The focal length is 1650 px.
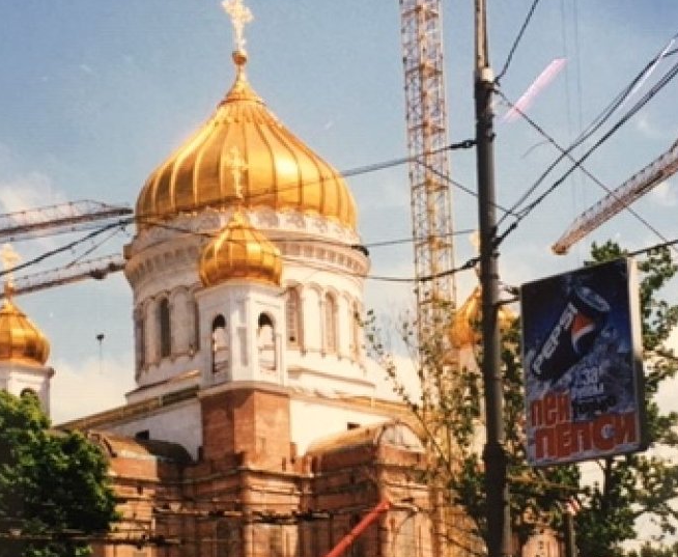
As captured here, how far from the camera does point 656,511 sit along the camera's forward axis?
3304cm

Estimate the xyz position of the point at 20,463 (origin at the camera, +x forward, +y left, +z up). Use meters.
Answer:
(39.83, 7.69, -4.45)

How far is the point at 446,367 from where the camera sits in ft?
171

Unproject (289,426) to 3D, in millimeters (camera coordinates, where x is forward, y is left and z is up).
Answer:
(53001, 1583, -4765)

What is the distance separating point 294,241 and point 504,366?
2275 cm

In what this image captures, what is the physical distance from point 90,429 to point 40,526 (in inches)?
704

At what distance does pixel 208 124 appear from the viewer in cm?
6133

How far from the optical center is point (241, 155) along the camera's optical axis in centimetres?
5869

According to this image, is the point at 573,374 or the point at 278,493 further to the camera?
the point at 278,493

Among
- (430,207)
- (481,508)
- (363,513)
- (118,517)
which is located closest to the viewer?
(481,508)

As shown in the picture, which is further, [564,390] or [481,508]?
[481,508]

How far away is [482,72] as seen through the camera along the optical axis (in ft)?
59.3

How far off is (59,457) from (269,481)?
11661 millimetres

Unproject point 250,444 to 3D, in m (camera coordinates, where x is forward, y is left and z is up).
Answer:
(51.51, 2.77, -5.18)

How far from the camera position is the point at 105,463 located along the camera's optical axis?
4197 centimetres

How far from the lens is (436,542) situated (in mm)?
51115

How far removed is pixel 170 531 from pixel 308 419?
21.0 ft

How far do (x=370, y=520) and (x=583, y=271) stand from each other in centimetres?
2887

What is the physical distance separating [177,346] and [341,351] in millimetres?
5767

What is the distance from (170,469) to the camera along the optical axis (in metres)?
52.2

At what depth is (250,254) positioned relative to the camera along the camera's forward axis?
5352 centimetres

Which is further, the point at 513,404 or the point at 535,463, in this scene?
the point at 513,404

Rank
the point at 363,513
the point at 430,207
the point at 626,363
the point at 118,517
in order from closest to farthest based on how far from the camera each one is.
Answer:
the point at 626,363 → the point at 118,517 → the point at 363,513 → the point at 430,207
